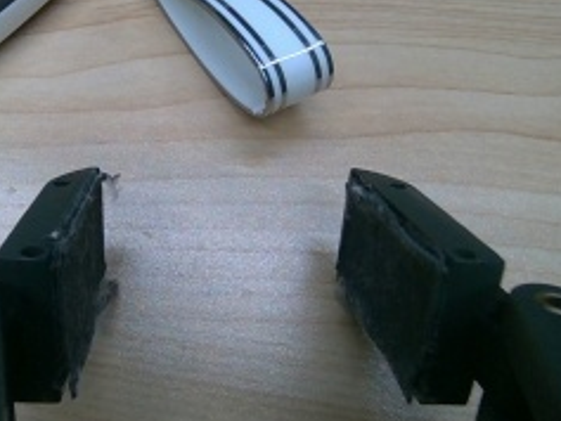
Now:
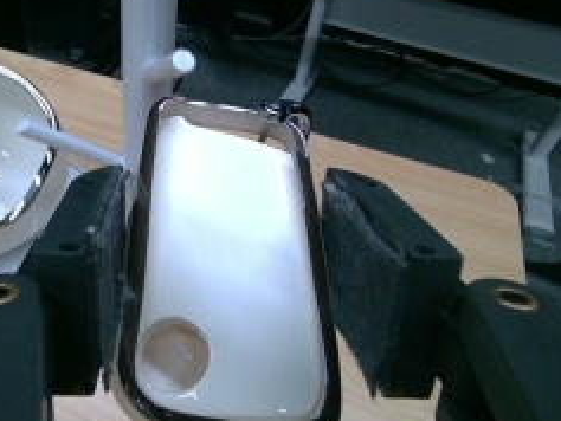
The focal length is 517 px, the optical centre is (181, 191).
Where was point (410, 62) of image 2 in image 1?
out of view
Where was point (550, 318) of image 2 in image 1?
on the gripper
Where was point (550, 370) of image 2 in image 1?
on the gripper
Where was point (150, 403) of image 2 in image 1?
moved
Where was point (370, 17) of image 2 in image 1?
out of view
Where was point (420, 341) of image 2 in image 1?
on the gripper
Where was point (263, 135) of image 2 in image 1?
moved
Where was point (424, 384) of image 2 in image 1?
on the gripper
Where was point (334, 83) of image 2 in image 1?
out of view
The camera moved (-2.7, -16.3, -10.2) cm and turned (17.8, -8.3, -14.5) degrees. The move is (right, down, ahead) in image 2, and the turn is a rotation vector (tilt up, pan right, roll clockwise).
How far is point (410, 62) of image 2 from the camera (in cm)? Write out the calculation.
In image 1: out of view, so can't triangulate
Estimated depth ≈ 191.2 cm
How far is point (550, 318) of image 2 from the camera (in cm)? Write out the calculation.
In image 1: it moves with the camera, so can't triangulate
Estimated depth ≈ 6.3 cm
